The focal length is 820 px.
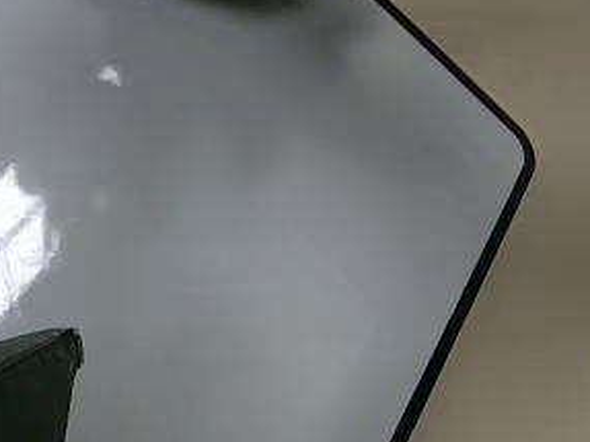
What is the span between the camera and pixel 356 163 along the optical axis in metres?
0.252

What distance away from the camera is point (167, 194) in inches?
8.43

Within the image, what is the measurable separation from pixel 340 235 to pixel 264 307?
37 mm

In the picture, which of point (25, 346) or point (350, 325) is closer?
point (25, 346)

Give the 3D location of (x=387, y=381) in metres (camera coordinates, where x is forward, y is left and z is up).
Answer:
(0.223, -0.026, -0.045)

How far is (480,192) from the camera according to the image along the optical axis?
0.911ft

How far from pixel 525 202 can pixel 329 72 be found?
9.2 centimetres

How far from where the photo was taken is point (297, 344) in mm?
215

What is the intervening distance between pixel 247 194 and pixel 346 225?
0.106ft

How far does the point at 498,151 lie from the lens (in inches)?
11.45

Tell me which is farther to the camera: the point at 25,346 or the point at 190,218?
the point at 190,218

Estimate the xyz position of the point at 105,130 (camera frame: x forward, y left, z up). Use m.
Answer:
(0.213, 0.049, 0.023)

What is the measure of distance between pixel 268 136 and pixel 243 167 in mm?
14

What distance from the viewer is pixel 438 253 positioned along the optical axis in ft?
0.837

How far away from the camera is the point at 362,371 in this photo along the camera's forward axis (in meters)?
0.220

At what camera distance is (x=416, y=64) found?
28.3 centimetres

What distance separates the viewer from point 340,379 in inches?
8.50

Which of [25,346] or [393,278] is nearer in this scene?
[25,346]

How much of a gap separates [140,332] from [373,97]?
0.116 m

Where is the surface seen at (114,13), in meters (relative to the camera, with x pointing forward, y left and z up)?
(0.229, 0.050, 0.057)

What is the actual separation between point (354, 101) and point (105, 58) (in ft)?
0.263
